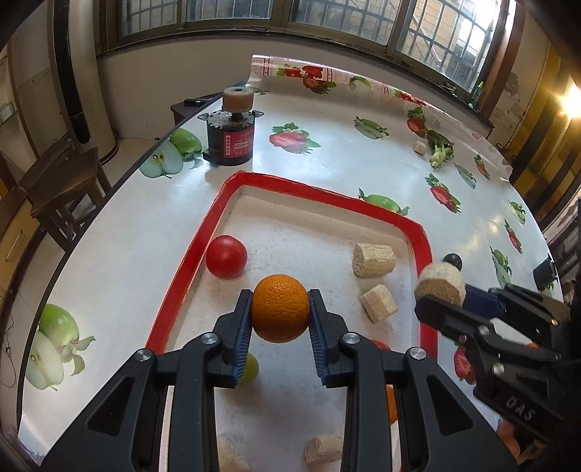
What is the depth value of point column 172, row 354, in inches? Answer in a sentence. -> The distance between the lens and point column 172, row 354 is 2.9 in.
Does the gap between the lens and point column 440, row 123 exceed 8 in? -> Yes
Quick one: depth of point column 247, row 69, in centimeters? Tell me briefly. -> The depth of point column 247, row 69 is 100.3 cm.
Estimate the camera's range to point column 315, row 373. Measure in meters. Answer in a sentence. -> The distance from the camera to point column 315, row 373 is 0.142 m.
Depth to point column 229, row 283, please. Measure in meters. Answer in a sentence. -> Point column 229, row 283 lies at roughly 0.175 m from the camera.
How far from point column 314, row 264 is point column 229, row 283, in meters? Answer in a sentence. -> In the real scene, point column 229, row 283 and point column 314, row 264 are separated by 0.075 m, point to point.
